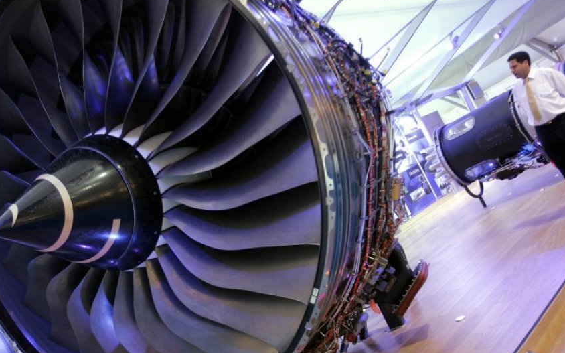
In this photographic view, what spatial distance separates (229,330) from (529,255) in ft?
5.60

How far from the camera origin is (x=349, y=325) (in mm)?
1701

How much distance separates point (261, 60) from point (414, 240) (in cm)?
425

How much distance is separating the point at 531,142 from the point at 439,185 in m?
7.88

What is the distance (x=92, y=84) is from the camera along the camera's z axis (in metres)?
1.82

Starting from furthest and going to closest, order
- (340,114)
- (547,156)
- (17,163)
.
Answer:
(547,156) → (17,163) → (340,114)

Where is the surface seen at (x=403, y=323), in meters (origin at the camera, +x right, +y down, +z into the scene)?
(0.62, 0.76, 2.16)

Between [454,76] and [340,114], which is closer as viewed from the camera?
[340,114]

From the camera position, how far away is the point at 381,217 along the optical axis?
164 cm

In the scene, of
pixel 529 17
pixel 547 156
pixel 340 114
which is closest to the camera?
pixel 340 114

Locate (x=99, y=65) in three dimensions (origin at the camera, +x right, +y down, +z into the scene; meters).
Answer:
(-0.89, -0.54, 2.02)

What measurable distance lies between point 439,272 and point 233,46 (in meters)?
2.12

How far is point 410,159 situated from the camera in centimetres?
1097

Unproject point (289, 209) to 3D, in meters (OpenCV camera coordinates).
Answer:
(0.02, 0.12, 1.44)

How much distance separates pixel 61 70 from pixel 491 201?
5347mm

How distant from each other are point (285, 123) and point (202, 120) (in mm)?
359

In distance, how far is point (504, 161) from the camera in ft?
16.0

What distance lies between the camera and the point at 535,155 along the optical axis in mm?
4614

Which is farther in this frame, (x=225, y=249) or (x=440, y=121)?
(x=440, y=121)

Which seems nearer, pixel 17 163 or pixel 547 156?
pixel 17 163

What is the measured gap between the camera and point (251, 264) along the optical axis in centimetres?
153

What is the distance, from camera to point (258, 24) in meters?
1.20

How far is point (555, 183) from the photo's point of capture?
4.68 m
